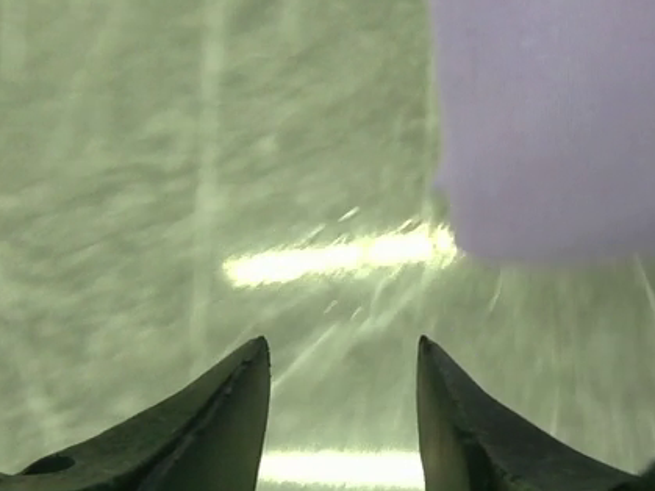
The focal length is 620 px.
Prompt: gap between jaw tips and the lavender cloth near x=643, y=61?
A) 307 mm
B) 103 mm
C) 178 mm
D) 60 mm
Response: B) 103 mm

